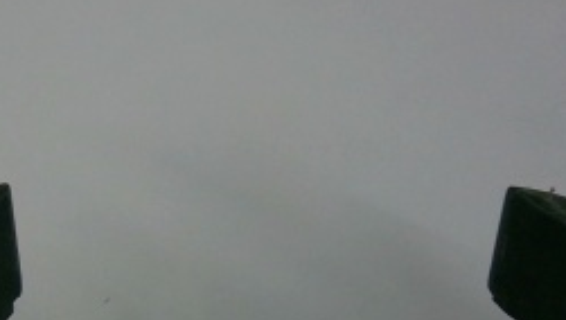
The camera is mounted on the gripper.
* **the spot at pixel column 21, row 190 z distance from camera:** 0.169 meters.
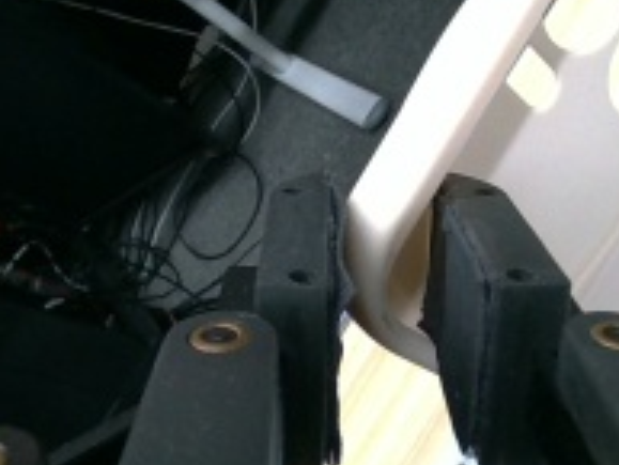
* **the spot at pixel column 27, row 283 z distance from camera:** 1.566 meters.
